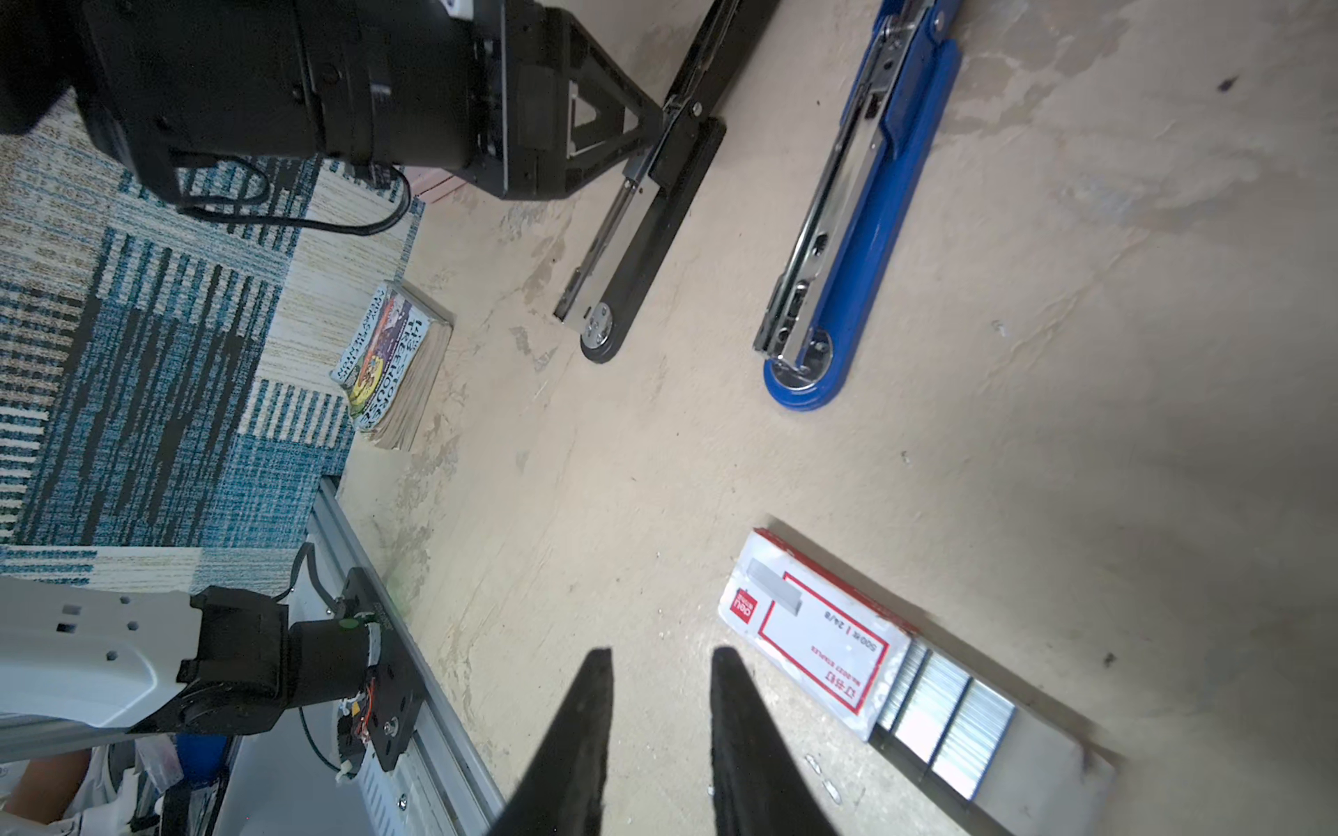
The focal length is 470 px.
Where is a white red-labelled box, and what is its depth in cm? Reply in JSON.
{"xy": [829, 637], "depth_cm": 17.4}
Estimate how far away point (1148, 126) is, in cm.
15.1
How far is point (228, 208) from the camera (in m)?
0.530
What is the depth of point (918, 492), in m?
0.174
